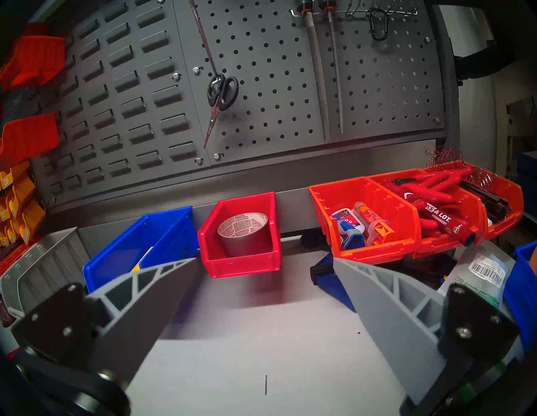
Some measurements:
What's the distance to the crimson red open-top plastic bin at 219,265 from the camera position?

~26.6 centimetres

What's the distance to the blue box at 168,231 from the camera position?

~29.4 centimetres

Could you tell me the width of the crimson red open-top plastic bin at 219,265?

~10.7 centimetres

distance the crimson red open-top plastic bin at 219,265 and the blue box at 168,231

~9.5 centimetres

